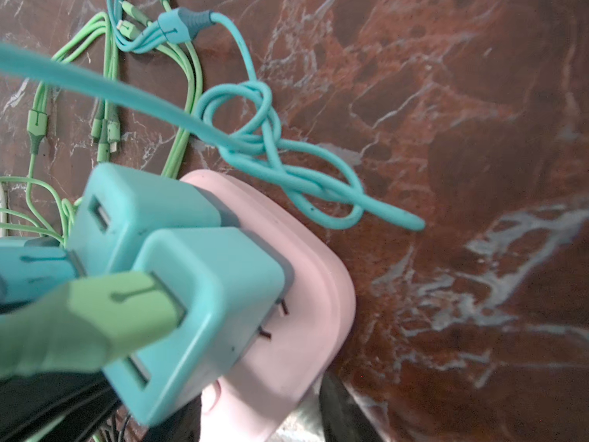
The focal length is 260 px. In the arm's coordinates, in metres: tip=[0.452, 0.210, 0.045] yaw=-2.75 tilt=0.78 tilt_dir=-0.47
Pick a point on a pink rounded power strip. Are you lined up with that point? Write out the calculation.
Pink rounded power strip: pixel (255, 395)
Where the gripper would land if lowered vertically: (258, 382)
Offset right in the image ≈ -0.001 m
Offset up in the image ≈ -0.005 m
Image right, in the arm's axes = (cos(yaw), sin(yaw)) = (cos(-2.75), sin(-2.75)) = (-0.924, -0.382)
Image up, in the arm's axes = (-sin(yaw), cos(yaw)) = (0.382, -0.924)
Move = offset right · image right + offset up · image up = -0.001 · (-0.924, -0.382) + (-0.005) · (0.382, -0.924) = (-0.001, 0.005) m
Target = tip + move = (0.452, 0.210) + (-0.001, 0.005) = (0.451, 0.215) m
Distance to move = √((-0.001)² + 0.005²) = 0.005 m
Lined up (within 0.02 m)? 0.005 < 0.02, so yes
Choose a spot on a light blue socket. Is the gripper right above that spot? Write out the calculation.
Light blue socket: pixel (161, 378)
Where the gripper would land if lowered vertically: (258, 382)
Offset right in the image ≈ 0.003 m
Offset up in the image ≈ 0.017 m
Image right, in the arm's axes = (cos(yaw), sin(yaw)) = (cos(-2.75), sin(-2.75)) = (-0.924, -0.382)
Image up, in the arm's axes = (-sin(yaw), cos(yaw)) = (0.382, -0.924)
Move = offset right · image right + offset up · image up = 0.003 · (-0.924, -0.382) + 0.017 · (0.382, -0.924) = (0.004, -0.017) m
Target = tip + move = (0.452, 0.210) + (0.004, -0.017) = (0.456, 0.193) m
Distance to move = √(0.004² + (-0.017)²) = 0.017 m
Lined up (within 0.02 m)? 0.017 < 0.02, so yes
